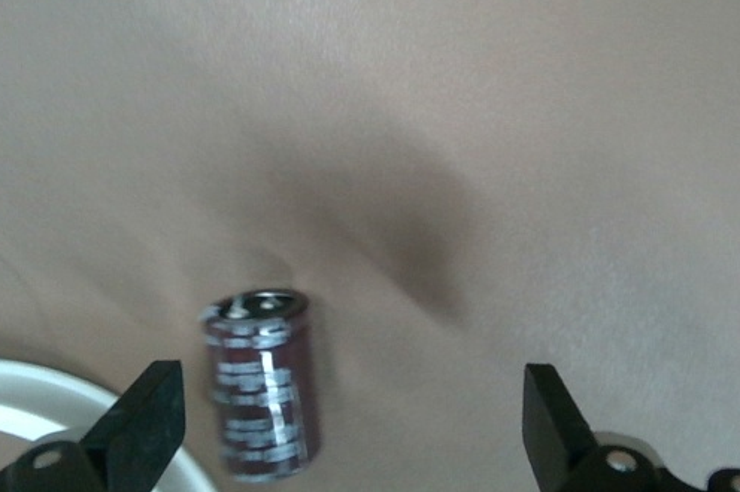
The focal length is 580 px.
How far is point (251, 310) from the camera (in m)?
0.162
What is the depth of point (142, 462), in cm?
12.7
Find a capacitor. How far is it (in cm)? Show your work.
Location: (257, 330)
Edge pixels: (252, 291), (269, 480)
Size in pixels = sqrt((269 - 252)^2 + (480 - 291)^2) = 190 px
True size ≈ 5.2 cm
Depth = focal length * true size / size in pixels = 580 * 5.2 / 190 = 15.9 cm
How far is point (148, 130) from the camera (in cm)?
17.1
